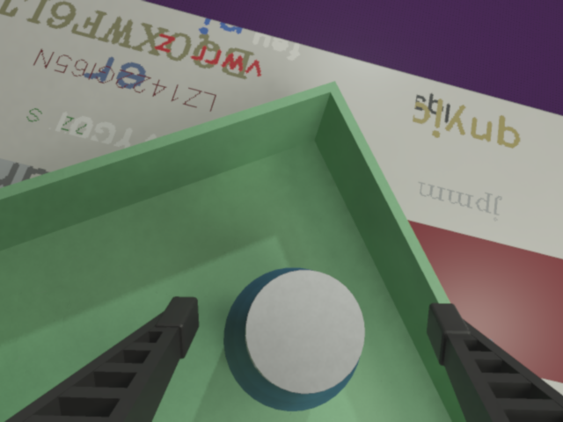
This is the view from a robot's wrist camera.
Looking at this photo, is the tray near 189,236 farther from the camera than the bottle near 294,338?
Yes.
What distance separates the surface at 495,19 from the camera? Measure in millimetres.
1288 millimetres.
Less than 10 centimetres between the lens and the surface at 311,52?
No.
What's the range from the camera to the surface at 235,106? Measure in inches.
9.4 inches.
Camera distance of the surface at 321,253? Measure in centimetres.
21.6 centimetres.
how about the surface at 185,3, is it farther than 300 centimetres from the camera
No.
